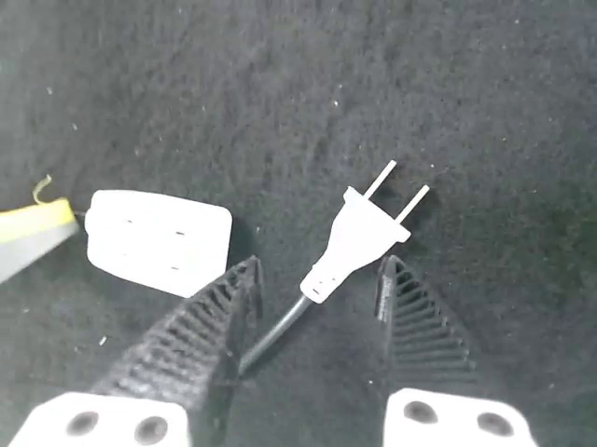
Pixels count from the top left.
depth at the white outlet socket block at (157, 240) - 0.14 m
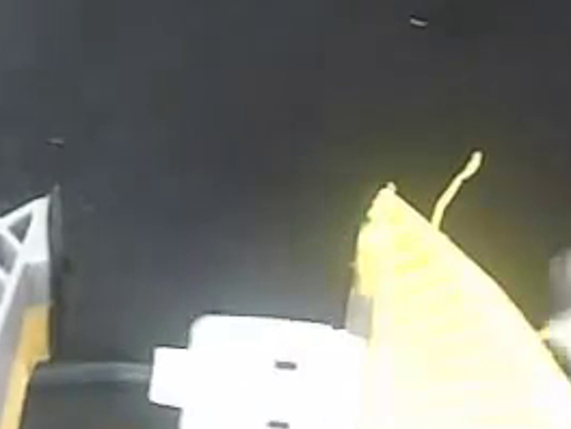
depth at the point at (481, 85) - 0.25 m
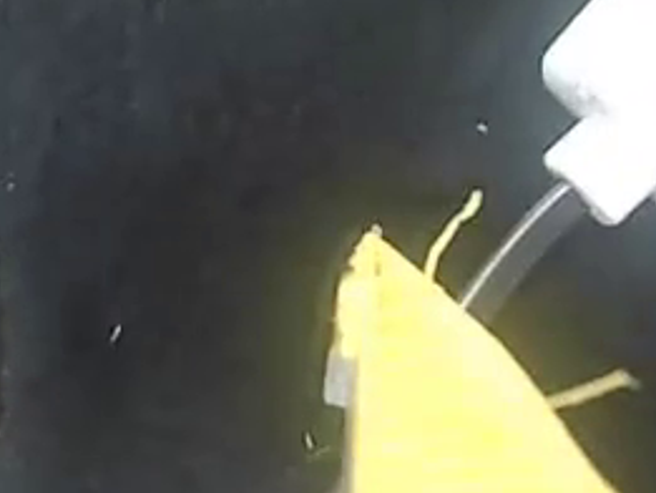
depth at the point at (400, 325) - 0.11 m
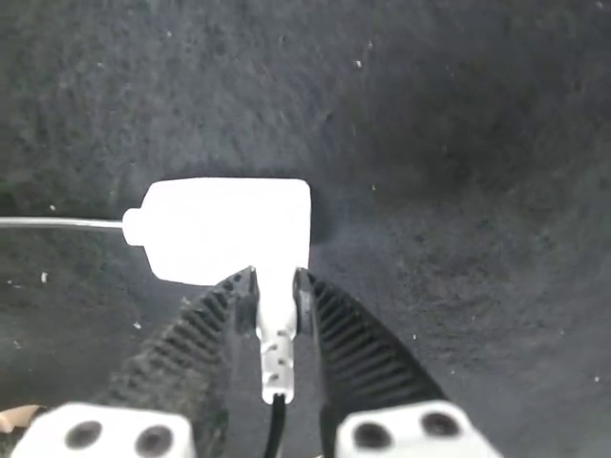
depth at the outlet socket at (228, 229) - 0.13 m
